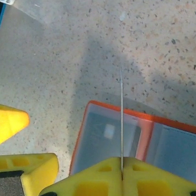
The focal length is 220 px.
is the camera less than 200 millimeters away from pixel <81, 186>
yep
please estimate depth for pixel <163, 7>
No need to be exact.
I'd say 18 centimeters.
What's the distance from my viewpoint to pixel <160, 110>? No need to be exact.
Pixel <160, 110> sits about 16 centimeters away.
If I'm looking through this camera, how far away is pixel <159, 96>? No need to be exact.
About 16 centimeters.
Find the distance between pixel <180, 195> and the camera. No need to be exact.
6 centimeters.
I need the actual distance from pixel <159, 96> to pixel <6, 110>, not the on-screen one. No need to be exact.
16 centimeters or so.
